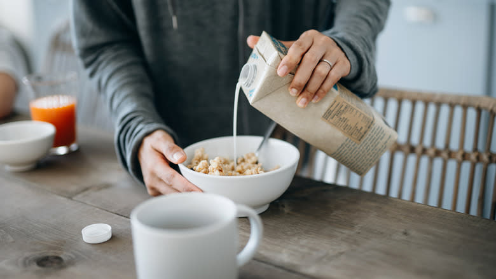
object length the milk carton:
0.202 metres
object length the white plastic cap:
0.034 metres
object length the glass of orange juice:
0.143 metres
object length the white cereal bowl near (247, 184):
0.141 metres
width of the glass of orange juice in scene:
0.082 metres
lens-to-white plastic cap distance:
0.697 metres
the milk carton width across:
0.081 metres
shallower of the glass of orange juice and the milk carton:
The milk carton
